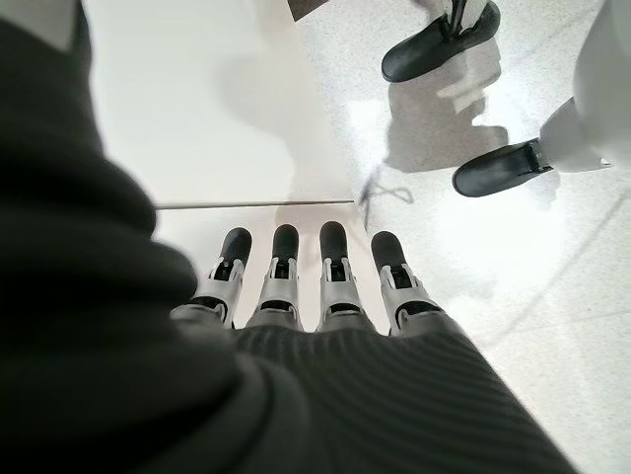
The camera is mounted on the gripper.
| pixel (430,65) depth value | 47.2 cm |
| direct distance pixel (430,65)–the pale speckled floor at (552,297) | 41.1 cm |
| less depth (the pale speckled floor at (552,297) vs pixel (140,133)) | pixel (140,133) |
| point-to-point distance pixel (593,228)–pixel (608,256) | 4.6 cm |
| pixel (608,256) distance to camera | 41.6 cm |
